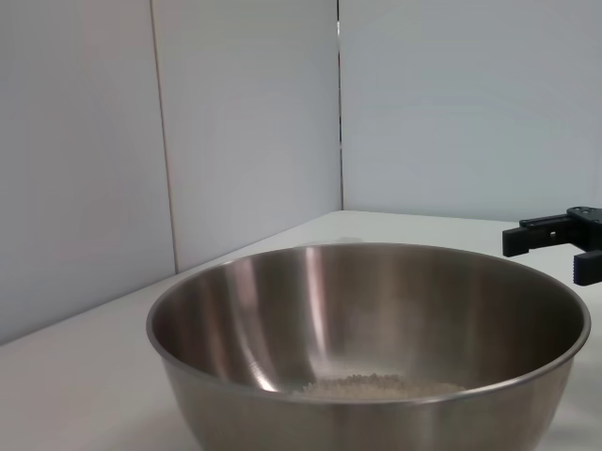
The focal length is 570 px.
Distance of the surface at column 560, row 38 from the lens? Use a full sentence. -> The estimated depth of the surface at column 560, row 38 from the camera is 0.749m.
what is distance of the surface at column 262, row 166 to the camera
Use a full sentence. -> Seen from the camera, the surface at column 262, row 166 lies at a depth of 0.786m.
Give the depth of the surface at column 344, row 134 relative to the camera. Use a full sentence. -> The estimated depth of the surface at column 344, row 134 from the camera is 0.962m.
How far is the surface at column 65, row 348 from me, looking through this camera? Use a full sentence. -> The surface at column 65, row 348 is at a depth of 0.480m.
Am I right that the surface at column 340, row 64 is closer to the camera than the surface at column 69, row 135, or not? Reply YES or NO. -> NO
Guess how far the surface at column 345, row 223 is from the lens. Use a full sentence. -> The camera is separated from the surface at column 345, row 223 by 0.886m.
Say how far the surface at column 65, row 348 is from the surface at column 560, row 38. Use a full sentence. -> The surface at column 65, row 348 and the surface at column 560, row 38 are 0.691m apart.
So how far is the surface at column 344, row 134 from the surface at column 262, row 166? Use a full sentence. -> Between the surface at column 344, row 134 and the surface at column 262, row 166, the distance is 0.229m.
